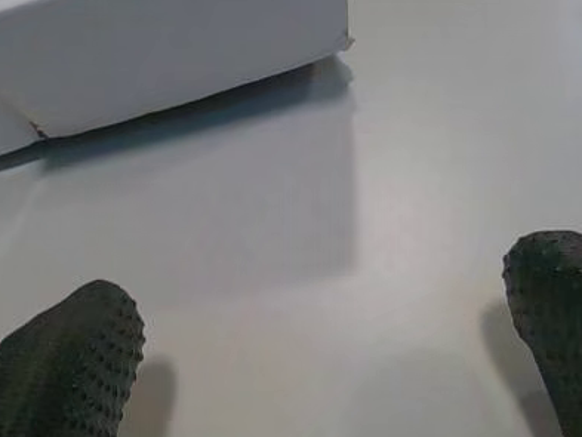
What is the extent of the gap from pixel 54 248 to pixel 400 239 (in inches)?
3.46

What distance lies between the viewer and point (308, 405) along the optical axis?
0.108m

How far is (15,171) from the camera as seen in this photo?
18.5 centimetres

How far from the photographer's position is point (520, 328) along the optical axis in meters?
0.092

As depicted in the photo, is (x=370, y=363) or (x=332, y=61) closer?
(x=370, y=363)

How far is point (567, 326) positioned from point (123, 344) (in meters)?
0.062

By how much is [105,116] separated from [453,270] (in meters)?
0.104

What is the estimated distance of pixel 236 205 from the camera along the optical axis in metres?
0.154

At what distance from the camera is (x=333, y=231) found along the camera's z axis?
0.140 metres

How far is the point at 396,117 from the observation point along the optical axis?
0.170 metres

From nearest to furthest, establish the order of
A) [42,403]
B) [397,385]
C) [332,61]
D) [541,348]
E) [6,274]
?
[42,403], [541,348], [397,385], [6,274], [332,61]

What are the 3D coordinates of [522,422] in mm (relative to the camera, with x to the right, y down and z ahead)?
(38, 33, 97)

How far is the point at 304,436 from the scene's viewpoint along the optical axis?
0.104 m

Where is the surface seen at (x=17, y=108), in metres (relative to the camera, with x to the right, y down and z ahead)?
(-0.075, -0.030, 0.166)

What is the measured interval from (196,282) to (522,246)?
0.072 metres

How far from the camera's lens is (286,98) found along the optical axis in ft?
0.606

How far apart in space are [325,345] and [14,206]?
10.6 cm

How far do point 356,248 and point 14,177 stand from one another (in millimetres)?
111

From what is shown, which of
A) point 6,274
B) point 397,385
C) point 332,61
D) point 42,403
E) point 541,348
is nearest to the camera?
point 42,403

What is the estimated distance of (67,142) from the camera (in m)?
0.189

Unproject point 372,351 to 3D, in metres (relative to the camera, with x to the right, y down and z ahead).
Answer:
(0.015, 0.025, 0.114)

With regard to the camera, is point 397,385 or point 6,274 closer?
point 397,385

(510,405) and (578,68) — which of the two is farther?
(578,68)
